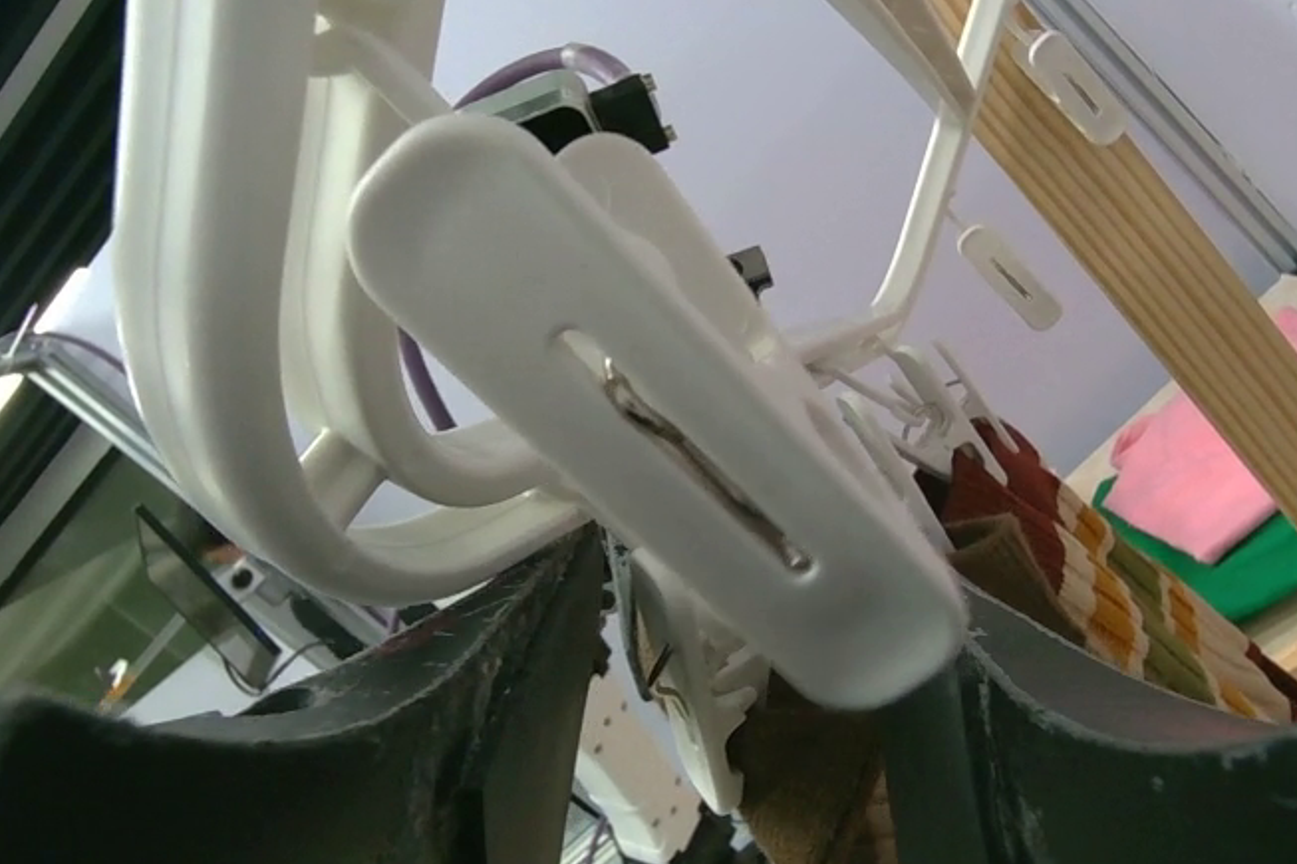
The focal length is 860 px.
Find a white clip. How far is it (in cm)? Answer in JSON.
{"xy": [1067, 78], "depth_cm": 34.5}
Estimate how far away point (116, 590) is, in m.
3.633
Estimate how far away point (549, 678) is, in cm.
10.2
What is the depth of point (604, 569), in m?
0.140
